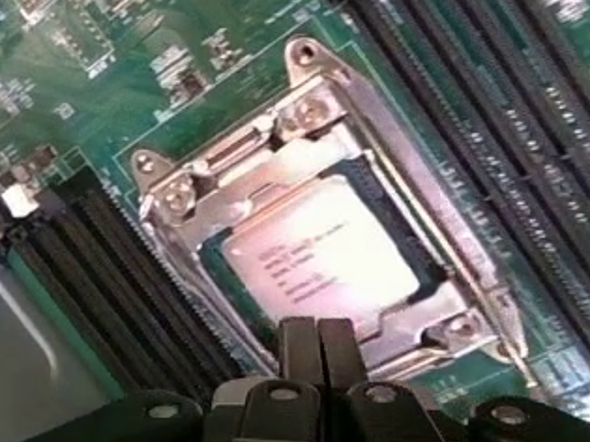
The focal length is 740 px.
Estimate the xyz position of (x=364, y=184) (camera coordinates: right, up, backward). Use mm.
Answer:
(18, 10, -190)

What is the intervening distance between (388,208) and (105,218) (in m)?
0.08

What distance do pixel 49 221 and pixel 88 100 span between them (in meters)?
0.04

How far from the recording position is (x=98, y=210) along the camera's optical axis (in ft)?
0.70

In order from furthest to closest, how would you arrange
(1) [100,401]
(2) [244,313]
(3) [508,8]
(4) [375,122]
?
(1) [100,401], (2) [244,313], (4) [375,122], (3) [508,8]

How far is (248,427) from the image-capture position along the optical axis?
0.333 feet

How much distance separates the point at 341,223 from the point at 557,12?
0.238ft

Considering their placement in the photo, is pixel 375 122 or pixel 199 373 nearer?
pixel 375 122

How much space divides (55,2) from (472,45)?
0.364 feet

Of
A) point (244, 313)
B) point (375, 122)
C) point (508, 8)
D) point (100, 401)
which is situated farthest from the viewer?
point (100, 401)

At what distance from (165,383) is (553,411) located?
14.8 centimetres

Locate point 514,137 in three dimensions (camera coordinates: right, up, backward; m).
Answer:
(0.052, 0.020, -0.178)

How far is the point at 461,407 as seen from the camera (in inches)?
8.47

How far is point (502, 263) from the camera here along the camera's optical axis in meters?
0.19

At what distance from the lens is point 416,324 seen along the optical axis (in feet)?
0.66

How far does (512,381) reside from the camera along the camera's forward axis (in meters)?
0.21

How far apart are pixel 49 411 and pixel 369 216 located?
116 millimetres

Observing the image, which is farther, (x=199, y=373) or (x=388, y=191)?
(x=199, y=373)

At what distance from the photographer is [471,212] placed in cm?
19.0

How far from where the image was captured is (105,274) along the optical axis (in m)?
0.22

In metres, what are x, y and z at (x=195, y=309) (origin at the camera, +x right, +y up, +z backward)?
(-0.030, -0.026, -0.225)

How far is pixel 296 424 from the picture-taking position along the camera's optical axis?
104mm

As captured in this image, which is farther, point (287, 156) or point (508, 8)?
point (287, 156)
